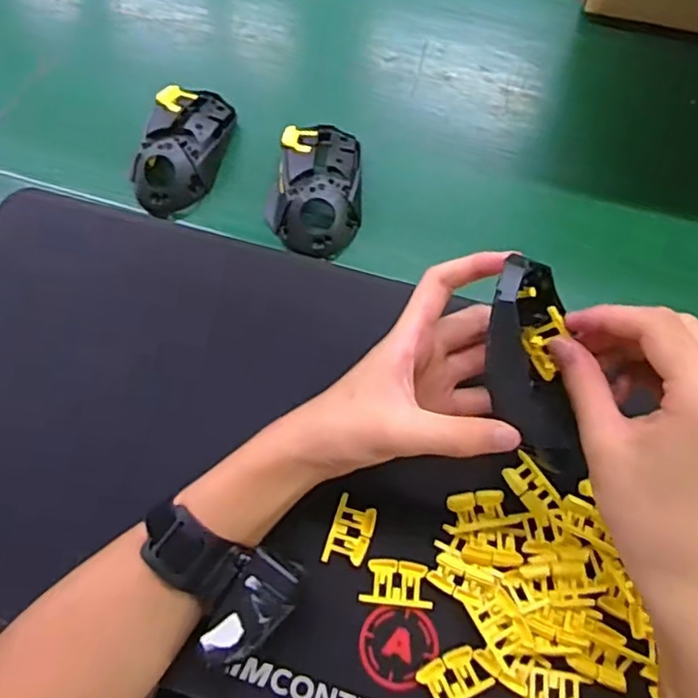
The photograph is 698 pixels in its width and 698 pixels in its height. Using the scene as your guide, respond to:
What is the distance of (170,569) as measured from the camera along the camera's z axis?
1.144 feet

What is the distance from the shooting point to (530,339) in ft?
1.156

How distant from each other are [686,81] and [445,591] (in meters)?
0.481

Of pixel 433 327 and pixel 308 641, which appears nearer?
pixel 433 327

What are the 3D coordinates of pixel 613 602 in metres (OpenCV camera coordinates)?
(0.157, 0.151, 0.378)

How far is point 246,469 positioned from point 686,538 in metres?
0.221

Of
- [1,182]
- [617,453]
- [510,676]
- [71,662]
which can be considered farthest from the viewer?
[1,182]

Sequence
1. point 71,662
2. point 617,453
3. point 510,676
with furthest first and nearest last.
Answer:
point 510,676 > point 71,662 > point 617,453

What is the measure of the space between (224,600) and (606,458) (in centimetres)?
21.9

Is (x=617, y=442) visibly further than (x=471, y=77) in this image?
No

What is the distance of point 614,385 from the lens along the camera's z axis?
0.355 m

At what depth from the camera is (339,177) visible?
482 millimetres

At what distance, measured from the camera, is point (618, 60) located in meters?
0.581

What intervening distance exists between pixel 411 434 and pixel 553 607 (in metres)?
0.149

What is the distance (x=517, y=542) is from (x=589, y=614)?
0.056 metres

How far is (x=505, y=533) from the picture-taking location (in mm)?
398

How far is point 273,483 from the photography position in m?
0.359

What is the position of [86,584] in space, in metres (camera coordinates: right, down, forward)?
(-0.147, 0.132, 0.354)

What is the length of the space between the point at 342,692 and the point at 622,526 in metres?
0.199

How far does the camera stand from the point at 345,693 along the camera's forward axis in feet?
1.255

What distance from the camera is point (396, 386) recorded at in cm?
34.0

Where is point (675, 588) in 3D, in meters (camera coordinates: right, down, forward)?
(0.147, 0.108, 0.287)

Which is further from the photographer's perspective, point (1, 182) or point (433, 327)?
point (1, 182)
